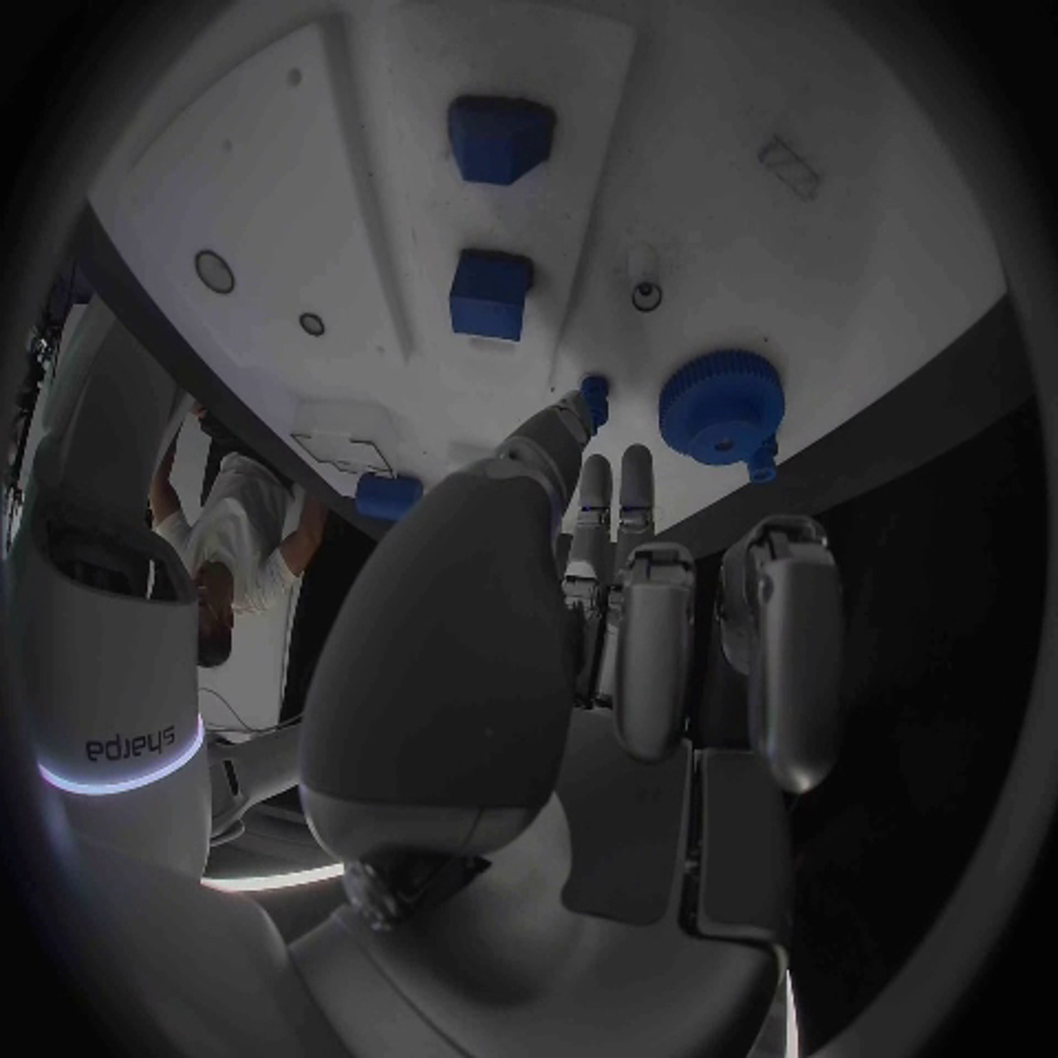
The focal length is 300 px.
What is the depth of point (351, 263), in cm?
7.3
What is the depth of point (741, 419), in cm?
9.6
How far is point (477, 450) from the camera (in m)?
0.19
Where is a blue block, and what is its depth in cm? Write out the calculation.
Pixel: (486, 298)
Opposite edges: (482, 337), (496, 254)
Size in the image = sqrt((496 - 482)^2 + (337 - 254)^2) = 84 px
Physical size ≈ 2.1 cm
Depth = focal length * physical size / size in the image = 300 * 2.1 / 84 = 7.5 cm
